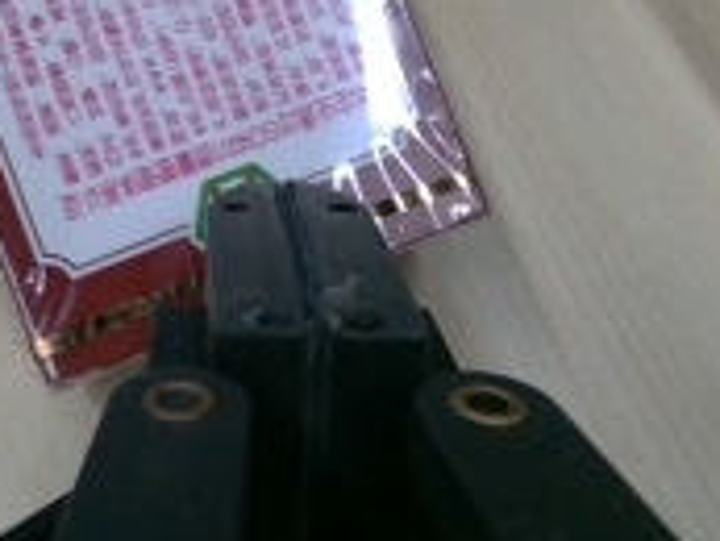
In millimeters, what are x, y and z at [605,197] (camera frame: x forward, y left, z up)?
(150, -37, 12)

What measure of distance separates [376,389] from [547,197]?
0.085 meters

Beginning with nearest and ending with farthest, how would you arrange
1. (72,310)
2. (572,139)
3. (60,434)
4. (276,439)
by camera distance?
1. (276,439)
2. (72,310)
3. (60,434)
4. (572,139)

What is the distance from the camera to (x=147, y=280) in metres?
0.100

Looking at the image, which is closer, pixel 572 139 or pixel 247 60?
pixel 247 60

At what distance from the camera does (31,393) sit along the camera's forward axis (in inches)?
5.16

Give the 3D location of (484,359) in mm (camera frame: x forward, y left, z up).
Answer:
(138, -17, -13)

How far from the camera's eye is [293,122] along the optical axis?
4.42 inches

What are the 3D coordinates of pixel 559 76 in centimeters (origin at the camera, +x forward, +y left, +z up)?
(15.9, -3.3, 3.3)

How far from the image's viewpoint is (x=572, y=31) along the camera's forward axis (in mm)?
163

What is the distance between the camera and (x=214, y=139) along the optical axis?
0.362 ft

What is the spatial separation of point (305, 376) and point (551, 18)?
0.374 feet

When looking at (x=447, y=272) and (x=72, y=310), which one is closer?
(x=72, y=310)

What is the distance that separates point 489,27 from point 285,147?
66 mm

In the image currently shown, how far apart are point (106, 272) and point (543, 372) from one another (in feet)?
0.220

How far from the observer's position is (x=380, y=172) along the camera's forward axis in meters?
0.115

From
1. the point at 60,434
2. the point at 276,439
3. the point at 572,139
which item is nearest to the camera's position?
the point at 276,439

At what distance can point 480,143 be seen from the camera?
0.502ft

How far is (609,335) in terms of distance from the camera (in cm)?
14.1

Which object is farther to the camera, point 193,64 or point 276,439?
point 193,64

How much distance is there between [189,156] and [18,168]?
21 millimetres

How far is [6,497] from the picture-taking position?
0.410ft
